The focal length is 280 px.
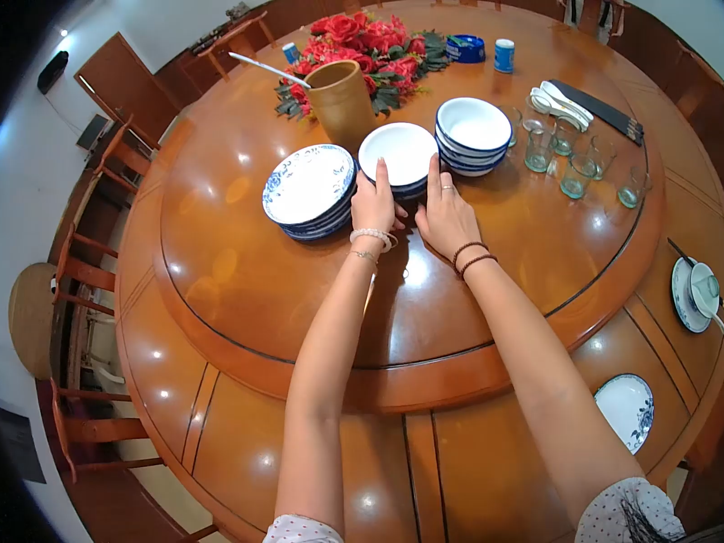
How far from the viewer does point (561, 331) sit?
0.295 metres

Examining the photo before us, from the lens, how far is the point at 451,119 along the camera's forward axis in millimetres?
341

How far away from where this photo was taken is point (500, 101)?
48.0 centimetres

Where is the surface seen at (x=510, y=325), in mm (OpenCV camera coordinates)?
(146, 53, 243)

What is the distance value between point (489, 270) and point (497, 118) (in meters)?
0.237

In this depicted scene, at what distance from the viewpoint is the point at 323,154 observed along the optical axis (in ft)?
1.470

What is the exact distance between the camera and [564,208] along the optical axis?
34.7 centimetres

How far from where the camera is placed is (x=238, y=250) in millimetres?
515

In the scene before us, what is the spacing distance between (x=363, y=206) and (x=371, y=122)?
0.653 ft

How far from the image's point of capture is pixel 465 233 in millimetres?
343

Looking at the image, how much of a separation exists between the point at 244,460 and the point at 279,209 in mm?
596

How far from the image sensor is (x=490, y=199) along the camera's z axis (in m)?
0.394

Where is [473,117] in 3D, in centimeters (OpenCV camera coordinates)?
(15.5, -22.8, 33.6)

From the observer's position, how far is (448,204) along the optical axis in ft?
1.129

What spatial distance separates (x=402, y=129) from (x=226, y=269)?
40.2 centimetres

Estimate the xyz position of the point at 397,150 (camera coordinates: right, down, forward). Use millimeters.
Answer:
(47, -175, 371)

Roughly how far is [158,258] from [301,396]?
640mm

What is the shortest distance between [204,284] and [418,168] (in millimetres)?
451
